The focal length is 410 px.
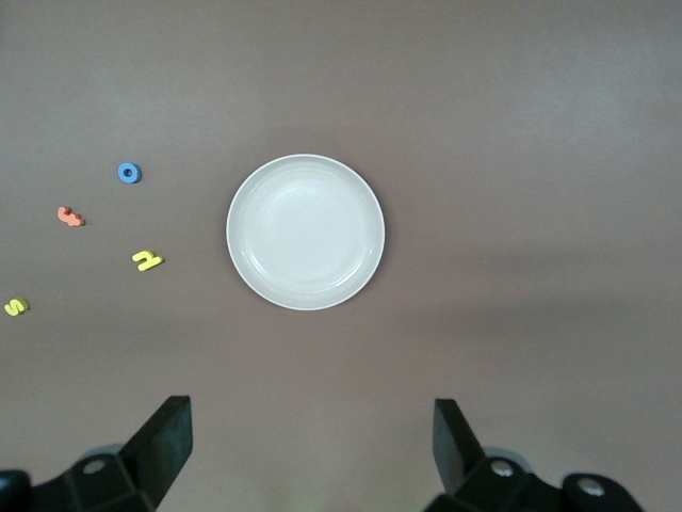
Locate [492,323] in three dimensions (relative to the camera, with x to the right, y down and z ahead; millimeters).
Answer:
(205, 91, 565)

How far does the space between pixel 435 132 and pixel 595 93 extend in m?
0.200

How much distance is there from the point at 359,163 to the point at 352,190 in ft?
0.118

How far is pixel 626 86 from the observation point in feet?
1.637

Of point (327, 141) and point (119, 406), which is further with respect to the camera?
point (119, 406)

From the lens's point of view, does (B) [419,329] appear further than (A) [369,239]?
Yes

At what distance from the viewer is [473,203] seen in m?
0.531

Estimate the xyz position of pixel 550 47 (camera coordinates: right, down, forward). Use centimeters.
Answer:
(24.8, -25.3, 49.1)

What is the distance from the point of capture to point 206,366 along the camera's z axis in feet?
1.922

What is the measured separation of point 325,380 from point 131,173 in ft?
1.250

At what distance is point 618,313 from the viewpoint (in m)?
0.560

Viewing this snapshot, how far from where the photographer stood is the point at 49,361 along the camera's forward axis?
1.925 feet

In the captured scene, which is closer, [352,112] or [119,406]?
[352,112]

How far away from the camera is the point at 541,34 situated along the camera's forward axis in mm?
488

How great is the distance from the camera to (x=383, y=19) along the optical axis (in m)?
0.486

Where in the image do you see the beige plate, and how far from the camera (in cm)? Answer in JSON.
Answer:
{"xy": [307, 230], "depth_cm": 53.8}

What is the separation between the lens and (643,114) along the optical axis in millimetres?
506

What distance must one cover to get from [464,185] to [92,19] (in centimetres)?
49.6
